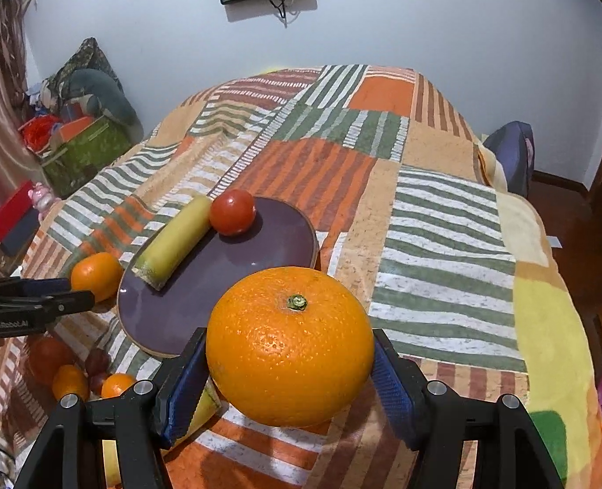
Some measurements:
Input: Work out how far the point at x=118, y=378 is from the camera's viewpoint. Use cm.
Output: around 13.9 centimeters
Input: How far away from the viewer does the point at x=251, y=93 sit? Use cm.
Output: around 50.1 centimeters
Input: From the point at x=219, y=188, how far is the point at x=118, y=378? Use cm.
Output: around 26.1 centimeters
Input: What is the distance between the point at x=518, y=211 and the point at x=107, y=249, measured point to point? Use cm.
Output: around 52.0 centimeters
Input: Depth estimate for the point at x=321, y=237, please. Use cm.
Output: around 24.6 centimeters
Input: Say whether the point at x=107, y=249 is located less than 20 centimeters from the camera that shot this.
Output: no
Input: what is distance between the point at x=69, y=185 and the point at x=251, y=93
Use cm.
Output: around 138.1 centimeters
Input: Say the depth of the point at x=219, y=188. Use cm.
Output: around 34.0 centimeters
